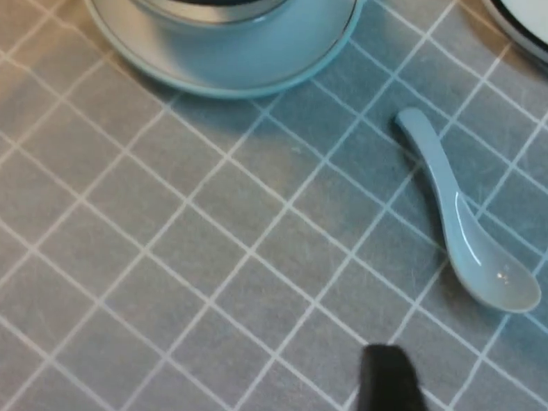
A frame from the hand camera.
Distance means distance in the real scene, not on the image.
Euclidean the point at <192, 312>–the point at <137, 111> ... 12.9 cm
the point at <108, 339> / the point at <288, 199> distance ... 13.5 cm
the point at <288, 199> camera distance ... 38.9 cm
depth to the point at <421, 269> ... 38.8 cm
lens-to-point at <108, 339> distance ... 34.7 cm
